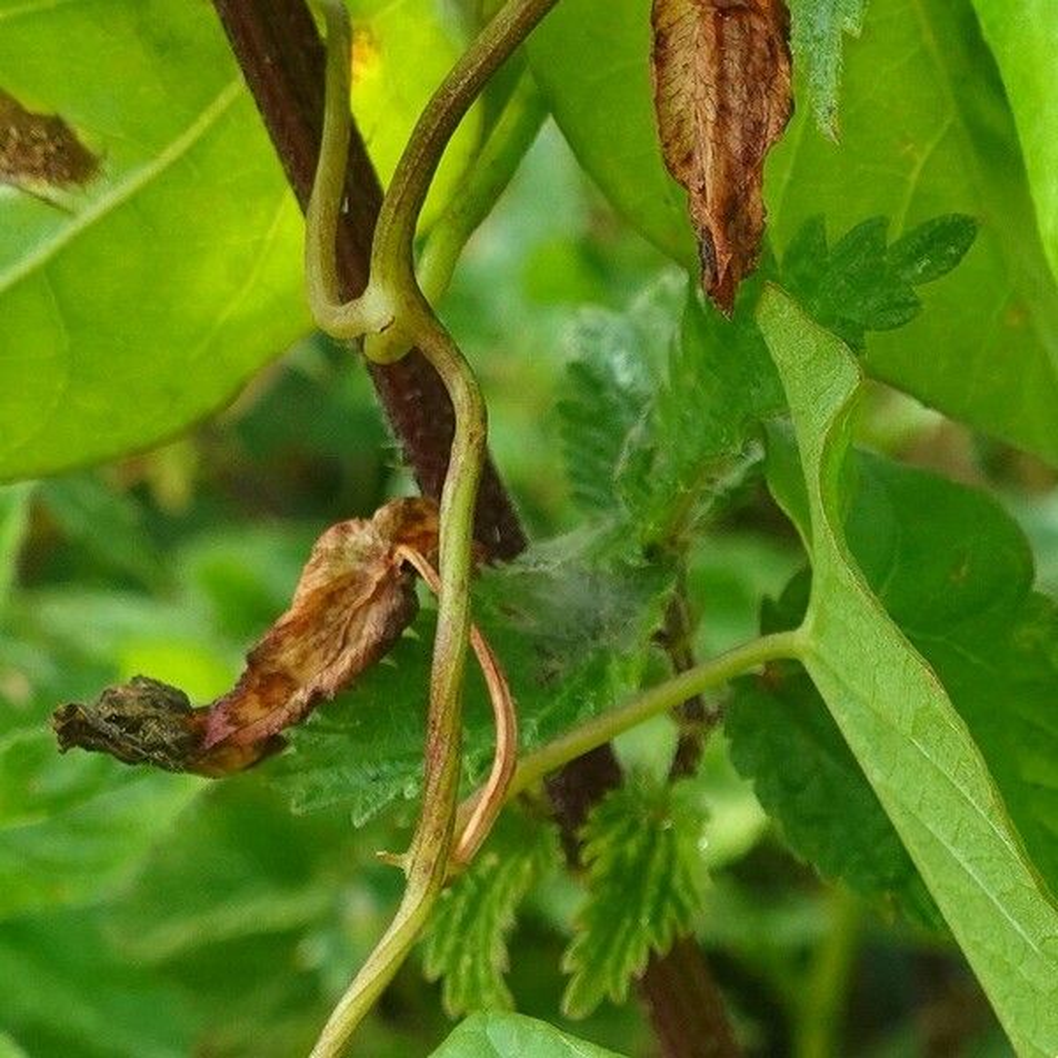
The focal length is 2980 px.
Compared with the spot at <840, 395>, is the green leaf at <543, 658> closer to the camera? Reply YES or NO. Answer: NO.
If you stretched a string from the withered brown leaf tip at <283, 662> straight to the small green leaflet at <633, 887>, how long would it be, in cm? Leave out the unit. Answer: 4.5
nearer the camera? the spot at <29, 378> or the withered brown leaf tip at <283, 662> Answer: withered brown leaf tip at <283, 662>
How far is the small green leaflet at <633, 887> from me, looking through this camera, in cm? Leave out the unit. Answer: 27.0
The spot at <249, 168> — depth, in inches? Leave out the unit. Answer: 11.0
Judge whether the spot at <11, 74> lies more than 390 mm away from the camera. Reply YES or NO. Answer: NO.
